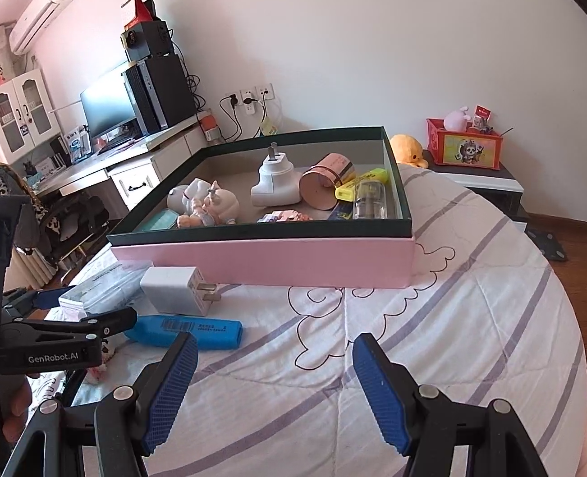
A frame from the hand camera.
What's nearer the camera in this picture, the point at (287, 111) or the point at (114, 306)? The point at (114, 306).
Hey, which is nearer the camera, the point at (333, 266) or the point at (351, 93)? The point at (333, 266).
Quick check: how far is the point at (333, 266) from the point at (336, 355)? Roughly is fine. 0.06 metres.
